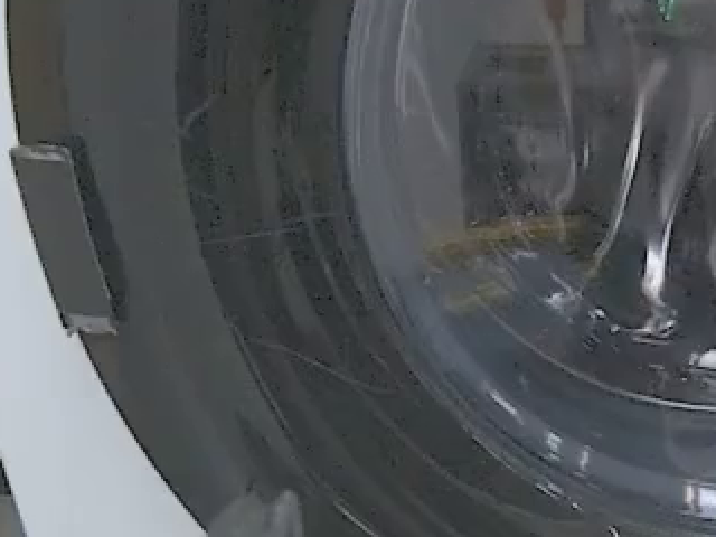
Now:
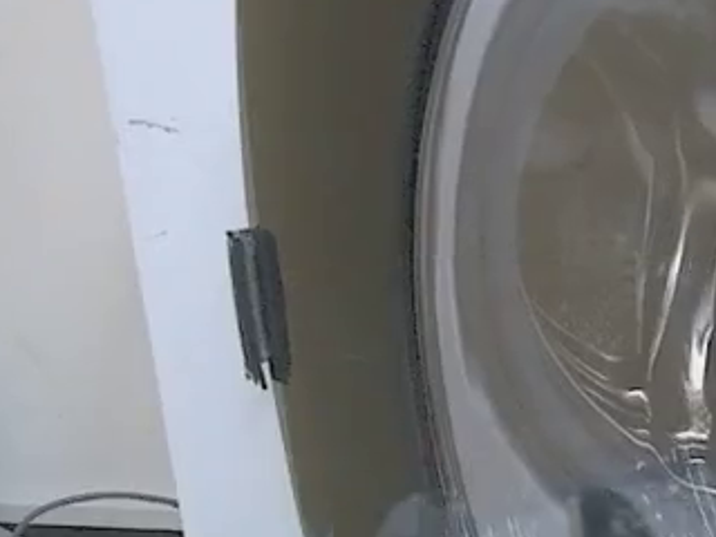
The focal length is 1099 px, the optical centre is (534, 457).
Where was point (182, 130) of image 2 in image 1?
out of view
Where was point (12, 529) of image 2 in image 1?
out of view
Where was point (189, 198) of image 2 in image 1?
out of view
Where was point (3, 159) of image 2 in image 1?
out of view
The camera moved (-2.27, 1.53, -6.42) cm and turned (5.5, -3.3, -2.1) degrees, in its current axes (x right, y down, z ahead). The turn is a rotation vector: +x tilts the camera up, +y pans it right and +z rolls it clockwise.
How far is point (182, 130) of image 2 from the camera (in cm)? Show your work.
Match in image 1: out of view, so can't triangulate
Estimated depth ≈ 42.9 cm
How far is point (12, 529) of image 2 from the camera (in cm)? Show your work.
Match in image 1: out of view, so can't triangulate
Estimated depth ≈ 114.2 cm
